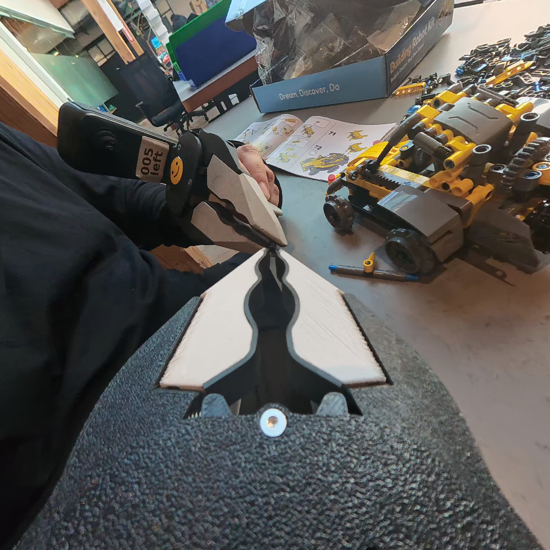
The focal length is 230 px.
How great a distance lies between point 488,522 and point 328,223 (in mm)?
242

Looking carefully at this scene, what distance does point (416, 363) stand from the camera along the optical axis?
0.069 meters

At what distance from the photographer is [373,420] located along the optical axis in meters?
0.056

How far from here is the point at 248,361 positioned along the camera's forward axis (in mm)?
69

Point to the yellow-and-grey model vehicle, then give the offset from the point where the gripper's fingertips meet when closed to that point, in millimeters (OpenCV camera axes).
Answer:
(446, 190), offset (112, -41, -3)

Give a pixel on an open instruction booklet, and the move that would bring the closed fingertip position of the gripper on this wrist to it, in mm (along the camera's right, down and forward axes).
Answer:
(315, 143), offset (65, -195, 212)

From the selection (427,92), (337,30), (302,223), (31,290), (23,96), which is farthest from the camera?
(23,96)

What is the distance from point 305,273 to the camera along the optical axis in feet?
0.365

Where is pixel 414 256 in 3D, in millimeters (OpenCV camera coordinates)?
(97, -13, 162)

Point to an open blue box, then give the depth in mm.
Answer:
(321,89), 426 mm

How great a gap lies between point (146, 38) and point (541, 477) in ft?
21.460

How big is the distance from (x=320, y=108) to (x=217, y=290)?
0.500 metres

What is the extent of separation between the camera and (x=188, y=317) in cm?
8.5

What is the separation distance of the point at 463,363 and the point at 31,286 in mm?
320

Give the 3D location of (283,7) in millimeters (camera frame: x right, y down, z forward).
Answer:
(15, -487, 419)

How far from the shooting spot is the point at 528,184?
125mm

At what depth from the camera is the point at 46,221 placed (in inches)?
8.92

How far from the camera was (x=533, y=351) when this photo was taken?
0.131 m

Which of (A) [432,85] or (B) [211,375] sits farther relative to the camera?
(A) [432,85]

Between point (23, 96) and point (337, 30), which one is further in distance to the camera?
point (23, 96)

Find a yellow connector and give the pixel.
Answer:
[367,266]
